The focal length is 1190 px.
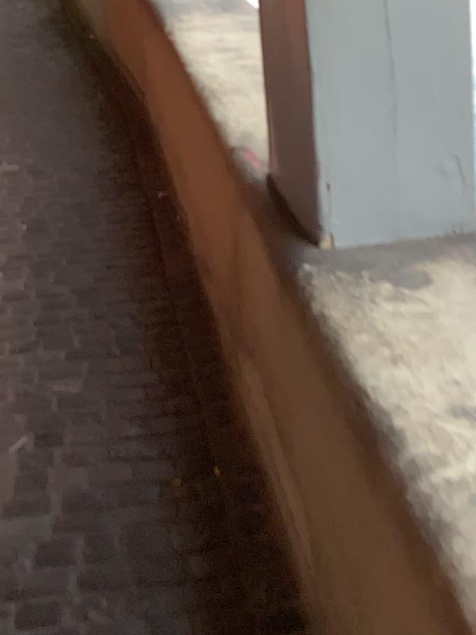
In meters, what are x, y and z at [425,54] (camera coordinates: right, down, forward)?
(0.33, -0.46, 2.05)

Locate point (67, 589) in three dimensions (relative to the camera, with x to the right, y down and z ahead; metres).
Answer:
(-0.33, 0.51, 2.35)

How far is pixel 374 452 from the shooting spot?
157 centimetres

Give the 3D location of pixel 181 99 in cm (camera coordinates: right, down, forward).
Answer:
(-18, -69, 375)

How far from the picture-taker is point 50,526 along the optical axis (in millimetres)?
2547

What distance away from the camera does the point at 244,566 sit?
2.39 metres

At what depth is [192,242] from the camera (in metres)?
3.30

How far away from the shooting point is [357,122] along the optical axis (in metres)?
2.07

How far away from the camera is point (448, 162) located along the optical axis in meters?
2.14

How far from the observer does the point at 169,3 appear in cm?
467

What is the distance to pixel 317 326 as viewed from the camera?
188 cm

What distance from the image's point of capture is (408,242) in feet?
7.05
